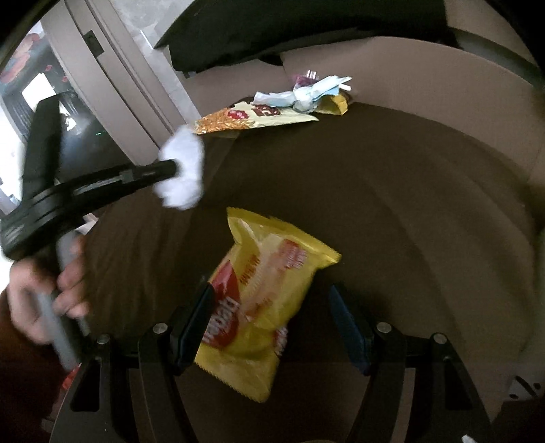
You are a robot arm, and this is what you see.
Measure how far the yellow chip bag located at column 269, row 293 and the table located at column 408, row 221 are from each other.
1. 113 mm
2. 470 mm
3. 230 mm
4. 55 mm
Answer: 1. 113 mm
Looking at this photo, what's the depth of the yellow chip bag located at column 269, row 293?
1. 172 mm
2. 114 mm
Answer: 2. 114 mm
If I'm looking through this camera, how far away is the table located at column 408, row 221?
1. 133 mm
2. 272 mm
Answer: 1. 133 mm
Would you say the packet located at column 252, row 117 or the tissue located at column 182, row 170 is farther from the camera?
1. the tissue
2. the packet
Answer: 2. the packet
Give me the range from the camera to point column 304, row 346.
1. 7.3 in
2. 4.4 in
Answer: 2. 4.4 in
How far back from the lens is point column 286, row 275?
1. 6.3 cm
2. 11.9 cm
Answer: 2. 11.9 cm
